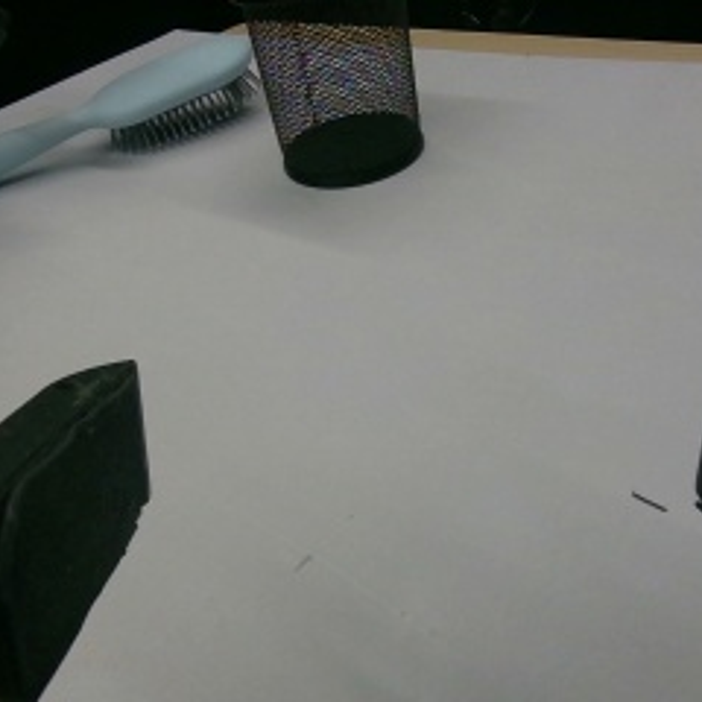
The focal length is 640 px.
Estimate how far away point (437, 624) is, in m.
0.17
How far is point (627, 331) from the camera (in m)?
0.23
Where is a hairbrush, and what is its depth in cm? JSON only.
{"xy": [185, 92], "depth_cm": 40.8}
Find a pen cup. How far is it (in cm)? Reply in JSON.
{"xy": [331, 51], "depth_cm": 29.9}
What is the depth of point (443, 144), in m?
0.36
